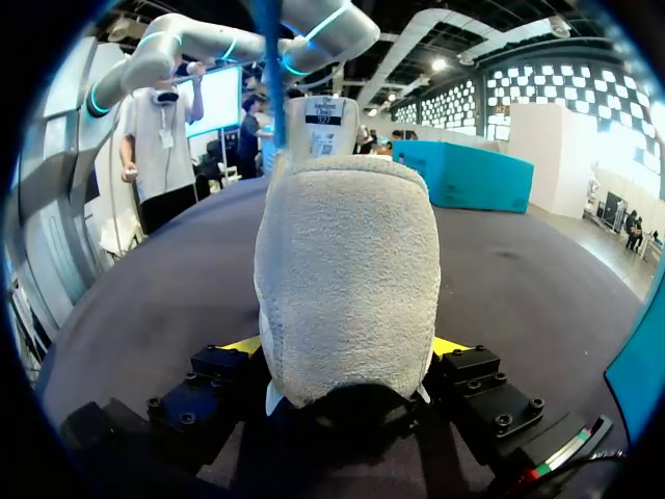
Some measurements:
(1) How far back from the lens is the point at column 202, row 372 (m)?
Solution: 0.065 meters
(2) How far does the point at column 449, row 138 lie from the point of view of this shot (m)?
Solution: 5.201 meters
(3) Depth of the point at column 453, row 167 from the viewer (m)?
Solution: 0.376 meters
